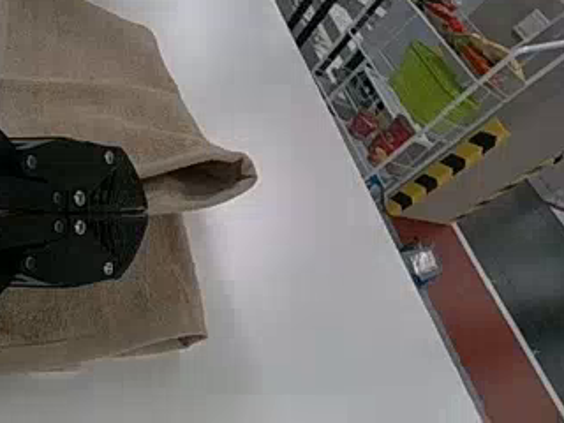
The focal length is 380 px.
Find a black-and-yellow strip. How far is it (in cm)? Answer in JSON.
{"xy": [490, 136], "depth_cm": 198.1}
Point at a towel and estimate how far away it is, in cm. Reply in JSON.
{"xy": [73, 81], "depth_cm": 36.3}
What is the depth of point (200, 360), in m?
0.305
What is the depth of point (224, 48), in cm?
63.3
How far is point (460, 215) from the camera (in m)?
2.821
